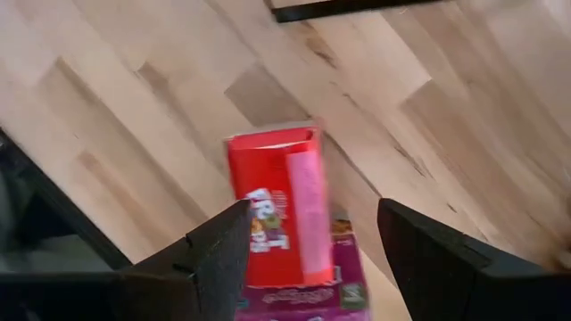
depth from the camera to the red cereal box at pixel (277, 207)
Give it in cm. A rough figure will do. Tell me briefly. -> 13 cm or so.
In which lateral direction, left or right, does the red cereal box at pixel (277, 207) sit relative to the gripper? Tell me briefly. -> My answer: left.
